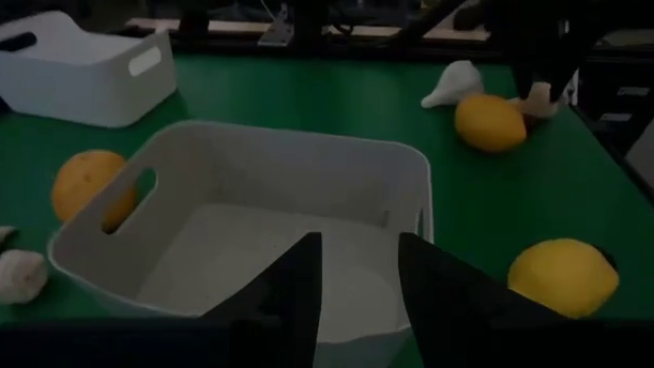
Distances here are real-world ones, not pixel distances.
The straight-line distance between the spot at pixel [77, 186] and the spot at pixel [455, 186] is 322 millimeters.
From the lens, the spot at pixel [306, 260] is about 83 millimeters away.
From the lens, the spot at pixel [149, 59] is about 413 millimeters away.
The camera sees the spot at pixel [77, 186] at a depth of 260 millimeters.
Relative to the camera, the spot at pixel [265, 285] sits at a depth of 70 millimeters.
